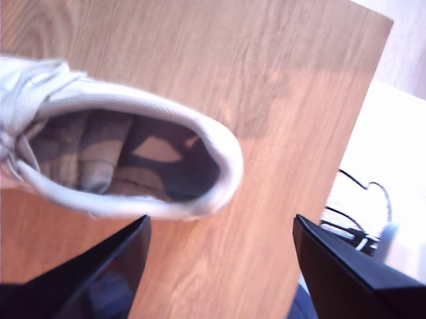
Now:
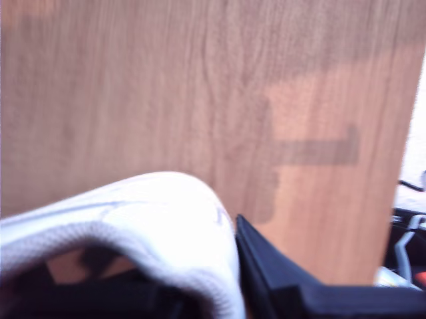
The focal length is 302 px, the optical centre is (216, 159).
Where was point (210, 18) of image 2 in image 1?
[252, 38]
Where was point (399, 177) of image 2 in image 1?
[343, 156]
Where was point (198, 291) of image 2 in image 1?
moved
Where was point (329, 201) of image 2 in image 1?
[300, 162]
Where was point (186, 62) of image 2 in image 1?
[232, 61]
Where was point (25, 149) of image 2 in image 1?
hidden
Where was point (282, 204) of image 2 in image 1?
[272, 159]
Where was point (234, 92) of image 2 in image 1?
[257, 85]
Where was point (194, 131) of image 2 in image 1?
[228, 104]
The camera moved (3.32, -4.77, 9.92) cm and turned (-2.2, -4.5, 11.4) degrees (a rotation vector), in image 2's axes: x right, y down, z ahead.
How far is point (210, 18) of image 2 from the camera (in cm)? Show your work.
Match in image 1: (252, 38)
Lens distortion: small
Without the rotation = (252, 38) rotated by (2.2, 4.5, -11.4) degrees = (250, 16)
Parallax in x = 250 - 210 = 40 px
Pixels from centre = 250 - 216 = 34 px
Depth = (focal length * move right - pixels from centre * move ahead) / parallax = (302 * 3.32 - 34 * 9.92) / 40 = (1002.64 - 337.28) / 40 = 665.36 / 40 = 16.6 cm
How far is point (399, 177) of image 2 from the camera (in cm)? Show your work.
Match in image 1: (343, 156)
Lens distortion: small
Without the rotation = (343, 156) rotated by (2.2, 4.5, -11.4) degrees = (368, 116)
Parallax in y = 116 - 177 = -61 px
Pixels from centre = 116 - 159 = -43 px
Depth = (focal length * move down - pixels from centre * move ahead) / parallax = (302 * (-4.77) - (-43) * 9.92) / (-61) = (-1440.54 - (-426.56)) / (-61) = -1013.98 / (-61) = 16.6 cm
